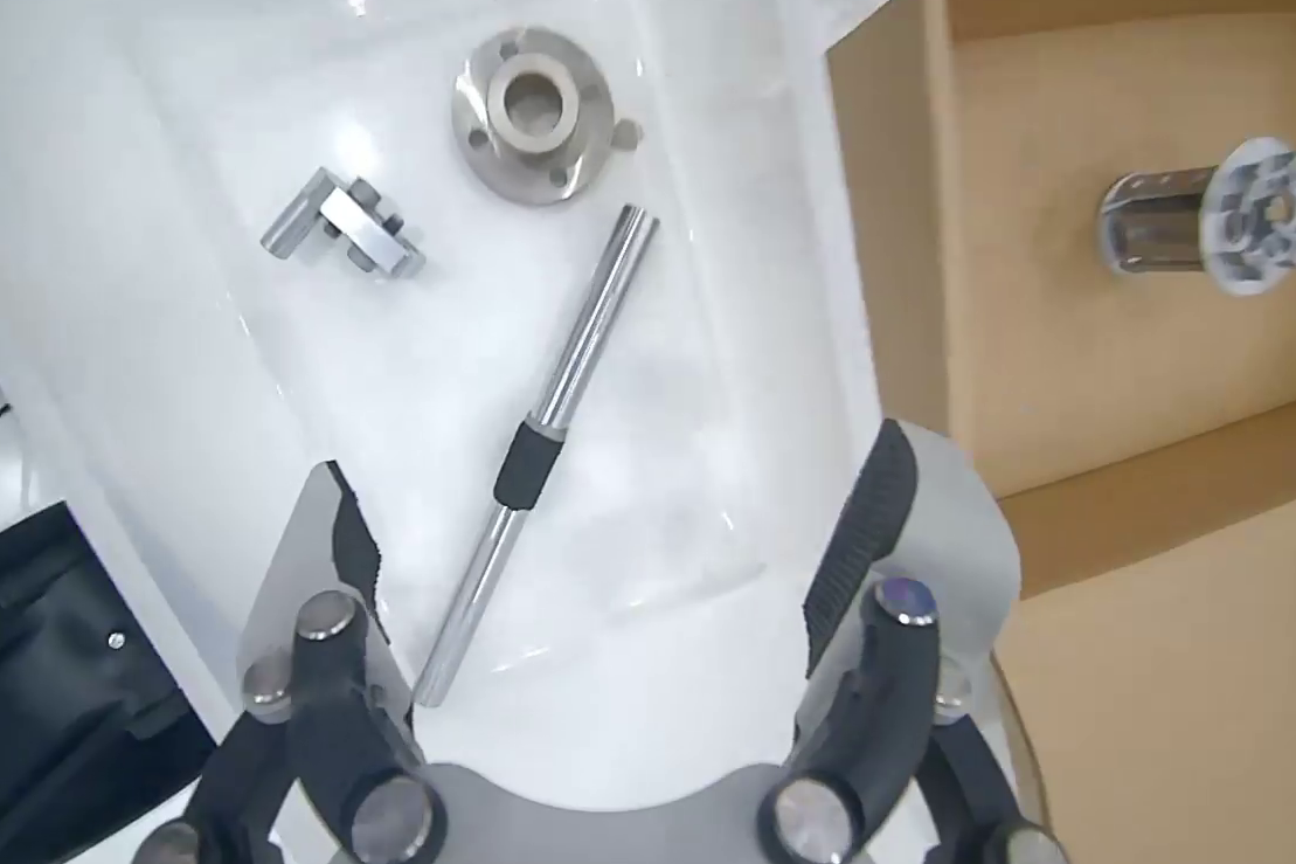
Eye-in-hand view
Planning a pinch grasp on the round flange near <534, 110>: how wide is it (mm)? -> 57
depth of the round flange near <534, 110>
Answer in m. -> 0.197
